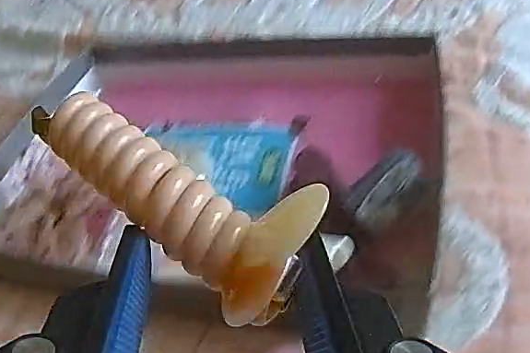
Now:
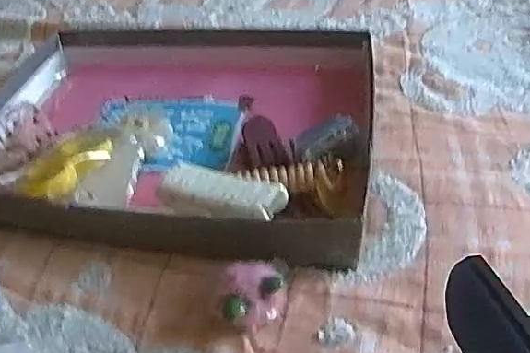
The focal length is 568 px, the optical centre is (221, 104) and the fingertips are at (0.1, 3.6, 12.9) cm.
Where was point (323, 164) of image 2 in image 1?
[386, 210]
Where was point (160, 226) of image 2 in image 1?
[195, 293]
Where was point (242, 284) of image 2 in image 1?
out of view
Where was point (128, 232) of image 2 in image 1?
[162, 295]
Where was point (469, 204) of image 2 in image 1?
out of view
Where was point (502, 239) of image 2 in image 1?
out of view
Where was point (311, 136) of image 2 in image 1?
[371, 175]
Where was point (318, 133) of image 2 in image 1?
[377, 168]
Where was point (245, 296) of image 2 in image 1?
out of view
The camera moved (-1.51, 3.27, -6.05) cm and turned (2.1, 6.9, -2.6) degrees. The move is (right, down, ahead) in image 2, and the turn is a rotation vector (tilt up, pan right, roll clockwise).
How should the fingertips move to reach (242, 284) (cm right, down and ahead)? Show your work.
In image 1: out of view, so can't triangulate
Depth ≈ 28.2 cm
Right of the camera ≈ 1.1 cm
Down from the camera ≈ 9.3 cm
From the fingertips = (right, down, depth) − fingertips = (1.1, 9.3, 28.2) − (0.1, 3.6, 12.9) = (1.0, 5.7, 15.3) cm
Between the fingers? no
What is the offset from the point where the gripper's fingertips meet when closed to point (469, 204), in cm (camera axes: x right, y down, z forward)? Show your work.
In image 1: out of view, so can't triangulate
Depth ≈ 33.8 cm
Right of the camera ≈ 16.1 cm
Down from the camera ≈ 6.4 cm
From the fingertips = (right, down, depth) − fingertips = (16.1, 6.4, 33.8) − (0.1, 3.6, 12.9) = (16.0, 2.8, 20.9) cm
Between the fingers? no
